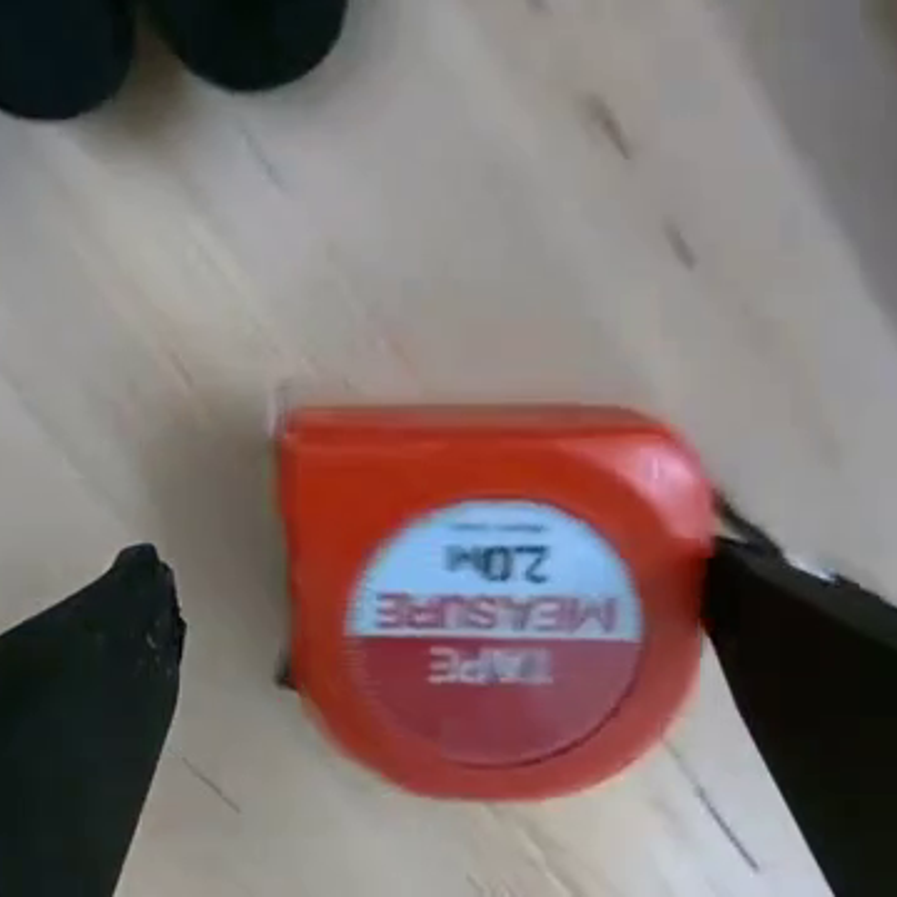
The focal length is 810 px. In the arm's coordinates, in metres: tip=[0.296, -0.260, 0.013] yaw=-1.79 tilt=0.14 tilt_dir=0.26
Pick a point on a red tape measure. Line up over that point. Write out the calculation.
Red tape measure: pixel (494, 606)
Spot straight below the gripper: (461, 582)
Error right in the image ≈ 0.005 m
Error up in the image ≈ -0.004 m
Image right, in the arm's axes = (cos(yaw), sin(yaw)) = (cos(-1.79), sin(-1.79)) = (-0.217, -0.976)
Image up, in the arm's axes = (-sin(yaw), cos(yaw)) = (0.976, -0.217)
Move = error right × image right + error up × image up = 0.005 × (-0.217, -0.976) + (-0.004) × (0.976, -0.217) = (-0.005, -0.004) m
Goal = tip + move = (0.296, -0.260) + (-0.005, -0.004) = (0.291, -0.264) m
Distance to move = √((-0.005)² + (-0.004)²) = 0.006 m
Lined up before moving (within 0.02 m)? 0.006 < 0.02, so yes
